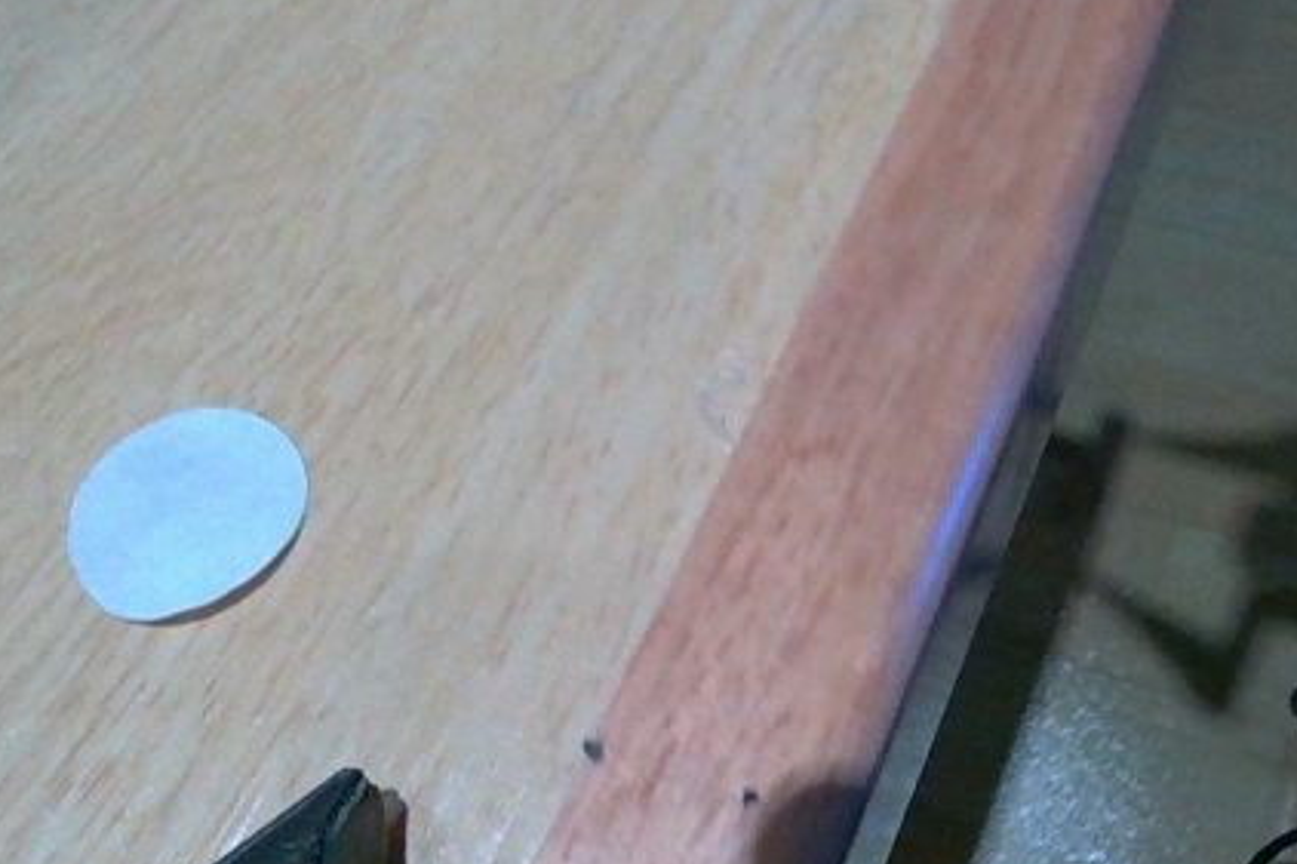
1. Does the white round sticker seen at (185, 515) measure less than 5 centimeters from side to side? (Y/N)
Y
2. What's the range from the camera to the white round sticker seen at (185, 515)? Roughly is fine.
Looks like 5 inches.
